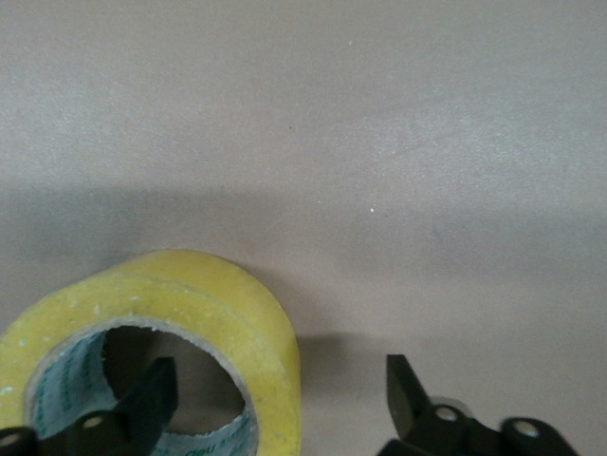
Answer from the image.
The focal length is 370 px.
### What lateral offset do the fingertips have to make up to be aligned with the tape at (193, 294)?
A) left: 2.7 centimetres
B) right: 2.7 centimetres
A

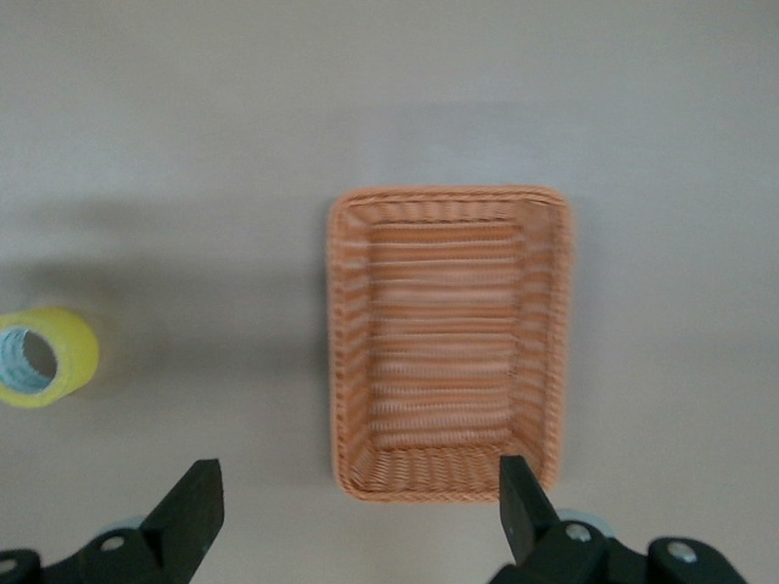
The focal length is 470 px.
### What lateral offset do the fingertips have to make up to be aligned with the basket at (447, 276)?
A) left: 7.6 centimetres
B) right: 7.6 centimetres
B

